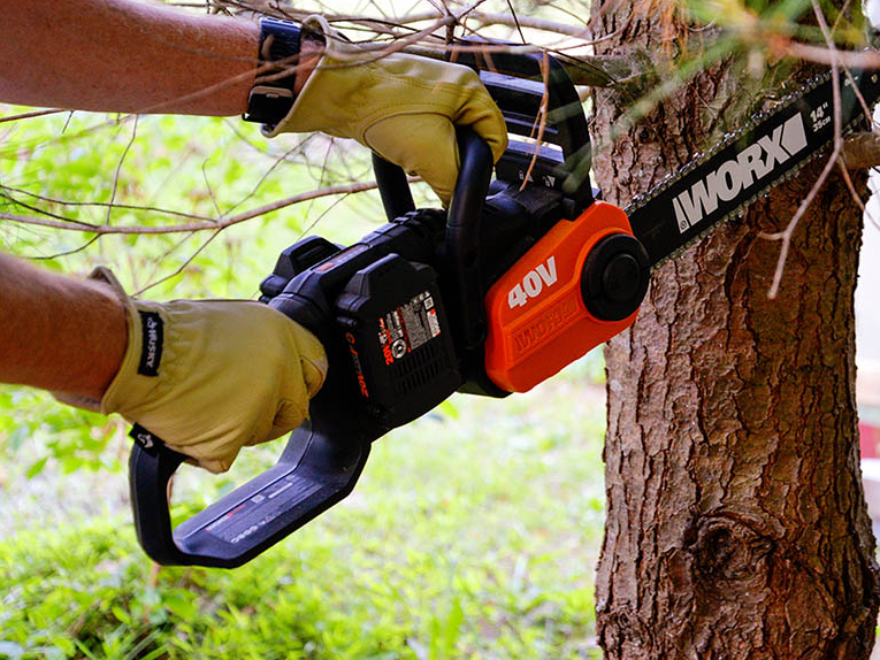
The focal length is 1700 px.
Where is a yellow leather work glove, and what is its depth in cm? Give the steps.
Position in the image: (399, 110)
Edge pixels: (300, 93), (507, 132)
Span in the image = √((507 - 300)² + (132 - 93)²) = 211 px
Actual span ≈ 18.8 cm
Depth = focal length · actual span / span in the image = 1700 · 18.8 / 211 = 151.5 cm
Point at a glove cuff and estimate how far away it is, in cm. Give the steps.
Position in the image: (135, 348)
Edge pixels: (108, 268), (134, 404)
Span in the image = √((134 - 108)² + (404 - 268)²) = 138 px
Actual span ≈ 11.1 cm
Depth = focal length · actual span / span in the image = 1700 · 11.1 / 138 = 136.7 cm
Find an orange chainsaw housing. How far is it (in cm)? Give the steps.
Position in the image: (549, 302)
Edge pixels: (503, 389), (604, 204)
Span in the image = √((604 - 503)² + (389 - 204)²) = 211 px
Actual span ≈ 19.7 cm
Depth = focal length · actual span / span in the image = 1700 · 19.7 / 211 = 158.7 cm
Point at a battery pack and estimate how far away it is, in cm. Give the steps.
Position in the image: (398, 339)
Edge pixels: (382, 258), (412, 419)
Span in the image = √((412 - 382)² + (419 - 258)²) = 164 px
Actual span ≈ 14.5 cm
Depth = focal length · actual span / span in the image = 1700 · 14.5 / 164 = 150.3 cm
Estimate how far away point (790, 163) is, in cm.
171.2
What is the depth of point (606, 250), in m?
1.607
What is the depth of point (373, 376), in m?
1.491
